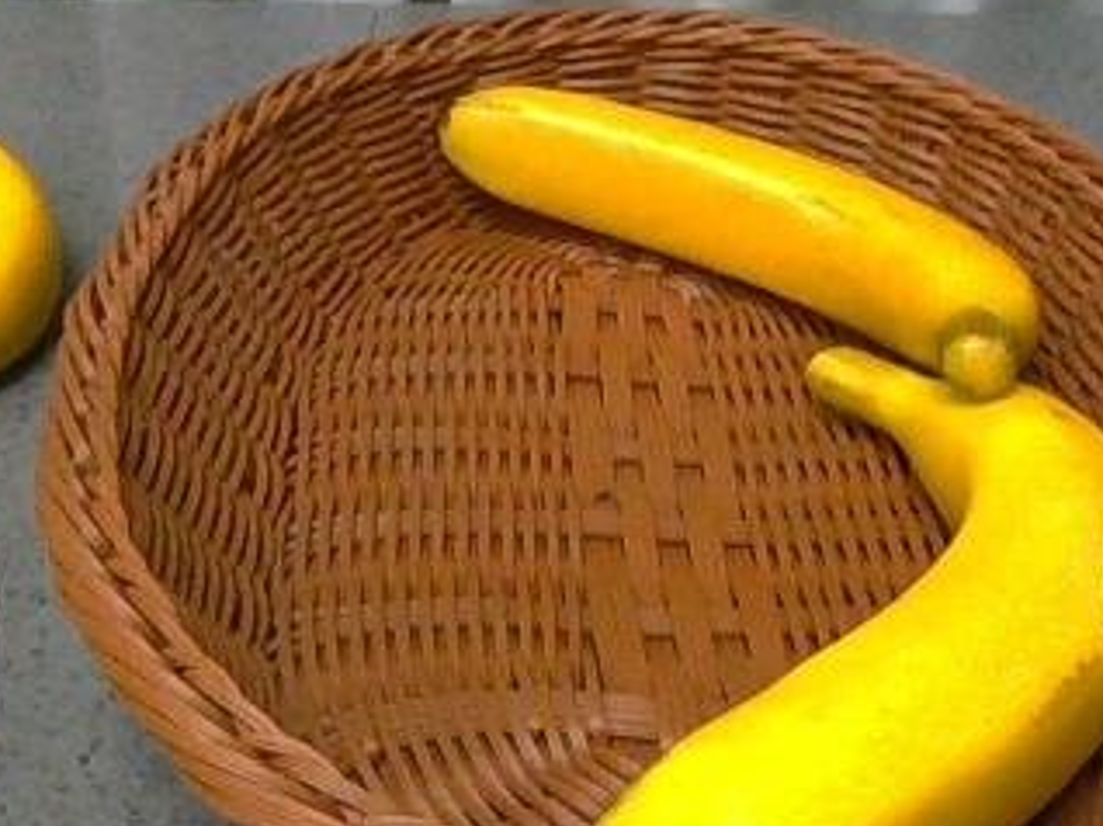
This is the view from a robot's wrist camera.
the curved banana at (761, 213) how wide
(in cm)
3.6 cm
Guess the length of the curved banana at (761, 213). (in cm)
16.9 cm
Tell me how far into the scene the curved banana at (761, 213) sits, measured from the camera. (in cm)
37.3 cm
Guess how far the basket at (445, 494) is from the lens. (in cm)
32.4 cm
